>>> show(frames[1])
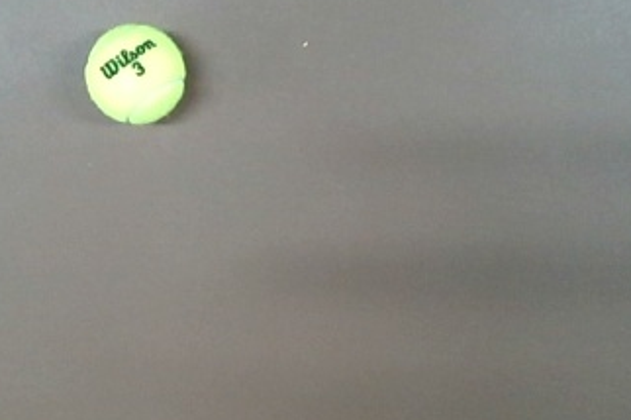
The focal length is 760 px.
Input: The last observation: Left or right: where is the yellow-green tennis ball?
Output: left
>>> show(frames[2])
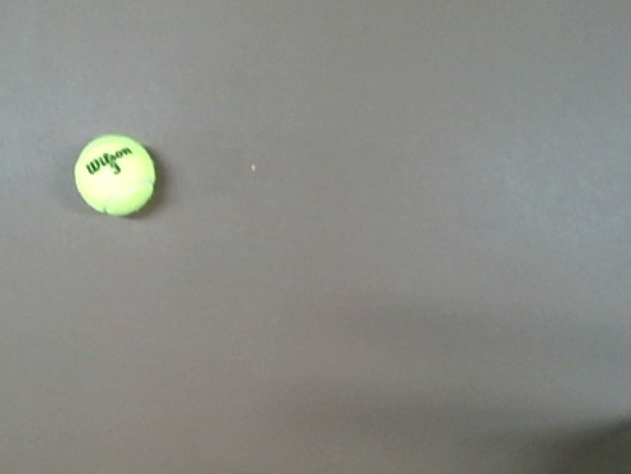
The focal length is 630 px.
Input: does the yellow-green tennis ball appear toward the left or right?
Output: left
